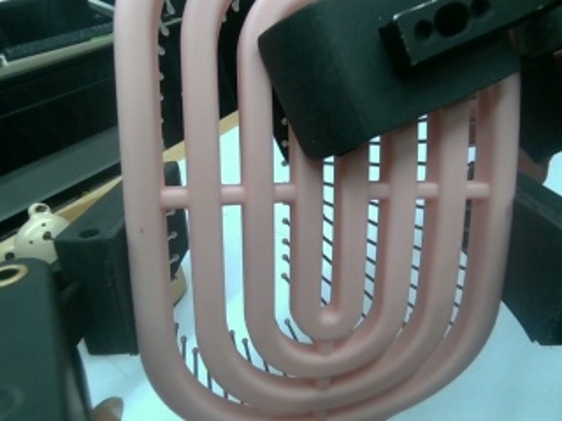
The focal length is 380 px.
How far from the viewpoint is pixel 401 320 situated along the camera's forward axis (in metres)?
0.077

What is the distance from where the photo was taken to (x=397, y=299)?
3.00 inches

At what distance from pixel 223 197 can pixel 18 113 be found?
178.5 cm

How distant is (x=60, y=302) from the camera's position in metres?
0.065

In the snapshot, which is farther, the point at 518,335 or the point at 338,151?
the point at 518,335

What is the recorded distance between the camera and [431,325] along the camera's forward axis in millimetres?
78

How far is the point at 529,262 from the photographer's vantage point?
0.246ft

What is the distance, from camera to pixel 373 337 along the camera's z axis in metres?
0.077

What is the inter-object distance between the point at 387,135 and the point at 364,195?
1.2 centimetres

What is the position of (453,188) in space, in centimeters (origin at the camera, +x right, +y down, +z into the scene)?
(3.4, -0.4, 7.3)

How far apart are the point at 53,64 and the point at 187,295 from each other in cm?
110.2

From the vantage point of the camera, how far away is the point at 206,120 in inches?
2.80

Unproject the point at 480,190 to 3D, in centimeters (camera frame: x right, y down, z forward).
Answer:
(4.1, -0.4, 7.6)

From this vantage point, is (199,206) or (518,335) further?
(518,335)

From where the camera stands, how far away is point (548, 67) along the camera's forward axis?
3.93 inches

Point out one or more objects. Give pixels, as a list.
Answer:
- brush (318, 218)

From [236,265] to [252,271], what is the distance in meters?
0.237

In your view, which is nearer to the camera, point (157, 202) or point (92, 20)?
point (157, 202)
